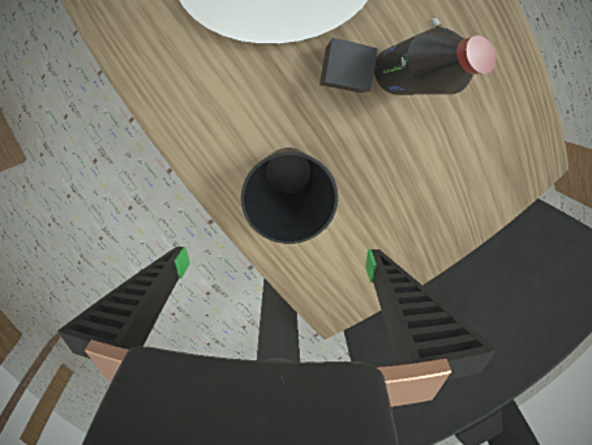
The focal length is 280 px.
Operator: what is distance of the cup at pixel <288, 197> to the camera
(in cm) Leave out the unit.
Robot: 35.5
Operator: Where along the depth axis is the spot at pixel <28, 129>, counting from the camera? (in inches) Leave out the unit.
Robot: 33.6
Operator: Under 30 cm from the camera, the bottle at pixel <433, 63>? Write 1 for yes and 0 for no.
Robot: 1
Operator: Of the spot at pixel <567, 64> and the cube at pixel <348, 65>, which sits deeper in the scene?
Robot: spot at pixel <567, 64>
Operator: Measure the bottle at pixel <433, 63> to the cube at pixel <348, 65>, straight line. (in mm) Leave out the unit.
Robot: 102
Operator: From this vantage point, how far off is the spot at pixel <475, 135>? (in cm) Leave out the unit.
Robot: 34.3
